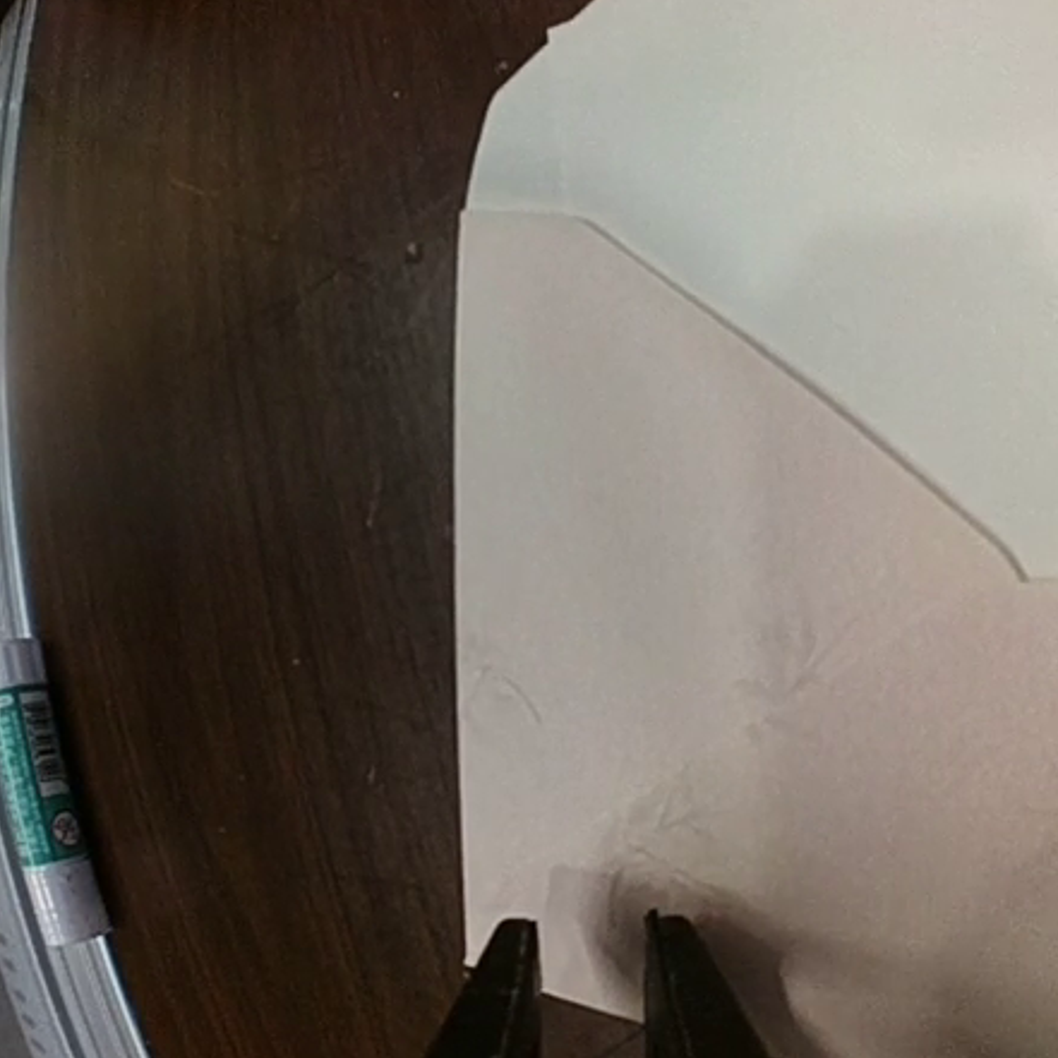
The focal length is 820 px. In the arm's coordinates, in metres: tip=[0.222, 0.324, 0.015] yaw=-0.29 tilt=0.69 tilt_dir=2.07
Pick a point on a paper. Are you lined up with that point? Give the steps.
Paper: at (1013, 195)
Where the gripper would land if lowered vertically: (616, 938)
Error right in the picture: about 0.051 m
Error up in the picture: about 0.087 m
Picture right, in the arm's axes = (cos(yaw), sin(yaw)) = (cos(-0.29), sin(-0.29)) = (0.958, -0.286)
Picture up, in the arm's axes = (-sin(yaw), cos(yaw)) = (0.286, 0.958)
Move = error right * picture right + error up * picture up = 0.051 * (0.958, -0.286) + 0.087 * (0.286, 0.958) = (0.074, 0.069) m
Goal = tip + move = (0.222, 0.324) + (0.074, 0.069) = (0.296, 0.393) m
Distance to move = sqrt(0.074^2 + 0.069^2) = 0.101 m
Lined up (within 0.02 m)? 0.101 >= 0.02, so no
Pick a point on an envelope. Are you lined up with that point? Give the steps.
Envelope: at (987, 819)
Where the gripper would land if lowered vertically: (616, 938)
Error right in the picture: about 0.045 m
Error up in the picture: about 0.022 m
Picture right, in the arm's axes = (cos(yaw), sin(yaw)) = (cos(-0.29), sin(-0.29)) = (0.958, -0.286)
Picture up, in the arm's axes = (-sin(yaw), cos(yaw)) = (0.286, 0.958)
Move = error right * picture right + error up * picture up = 0.045 * (0.958, -0.286) + 0.022 * (0.286, 0.958) = (0.049, 0.008) m
Goal = tip + move = (0.222, 0.324) + (0.049, 0.008) = (0.271, 0.332) m
Distance to move = sqrt(0.049^2 + 0.008^2) = 0.050 m
Lined up (within 0.02 m)? 0.050 >= 0.02, so no
